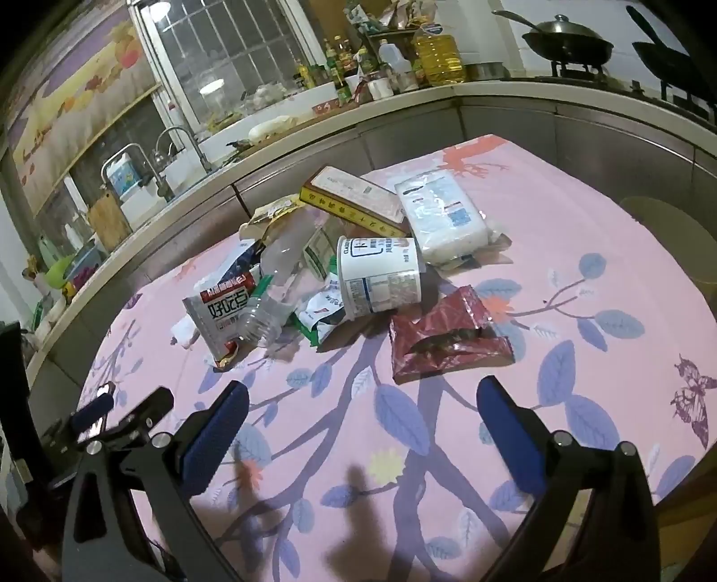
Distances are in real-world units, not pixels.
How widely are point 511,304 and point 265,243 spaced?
0.259 m

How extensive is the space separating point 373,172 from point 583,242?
0.405 meters

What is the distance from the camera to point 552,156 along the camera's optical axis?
50.8cm

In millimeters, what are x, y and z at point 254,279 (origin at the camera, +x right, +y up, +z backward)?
(-104, 25, -254)

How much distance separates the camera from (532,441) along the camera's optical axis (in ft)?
0.213

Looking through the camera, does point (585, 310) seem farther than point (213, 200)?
No

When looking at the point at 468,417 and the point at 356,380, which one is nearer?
the point at 468,417

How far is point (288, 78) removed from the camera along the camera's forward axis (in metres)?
0.915

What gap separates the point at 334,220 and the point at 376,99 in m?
0.912

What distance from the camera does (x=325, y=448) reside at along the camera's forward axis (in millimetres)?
172

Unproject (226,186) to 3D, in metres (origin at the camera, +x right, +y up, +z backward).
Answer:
(-0.362, 0.317, -0.624)

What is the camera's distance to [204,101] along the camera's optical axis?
0.873 metres

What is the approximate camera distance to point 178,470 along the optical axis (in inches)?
2.27

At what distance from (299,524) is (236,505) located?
0.195 ft

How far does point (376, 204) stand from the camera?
0.277m

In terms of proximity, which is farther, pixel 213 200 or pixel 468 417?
pixel 213 200

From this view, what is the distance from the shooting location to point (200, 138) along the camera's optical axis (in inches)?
35.41

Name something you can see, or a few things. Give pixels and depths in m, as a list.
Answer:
- silver snack pouch (220, 308): 0.235 m
- white paper cup (381, 278): 0.193 m
- long yellow box (353, 197): 0.271 m
- pink leaf-print tablecloth (559, 178): 0.272 m
- white tissue pack (443, 215): 0.224 m
- dark red foil wrapper (448, 336): 0.170 m
